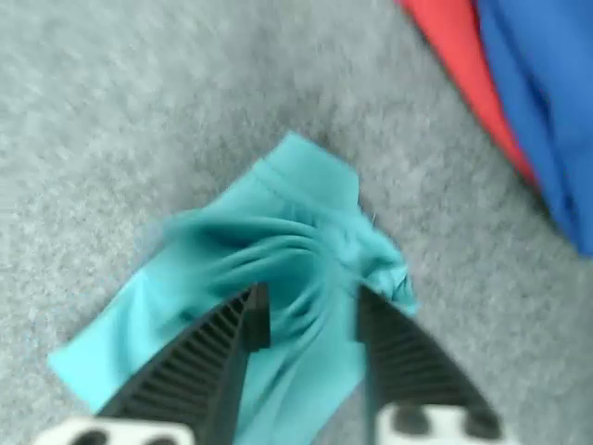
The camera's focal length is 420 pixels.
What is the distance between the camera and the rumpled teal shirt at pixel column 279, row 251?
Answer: 18.7 centimetres
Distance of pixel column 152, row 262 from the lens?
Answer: 21.7 centimetres
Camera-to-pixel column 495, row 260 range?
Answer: 22.5 centimetres
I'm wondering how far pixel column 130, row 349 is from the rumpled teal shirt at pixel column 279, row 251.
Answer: 9.8 centimetres
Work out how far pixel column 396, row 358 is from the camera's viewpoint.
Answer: 9.5 centimetres
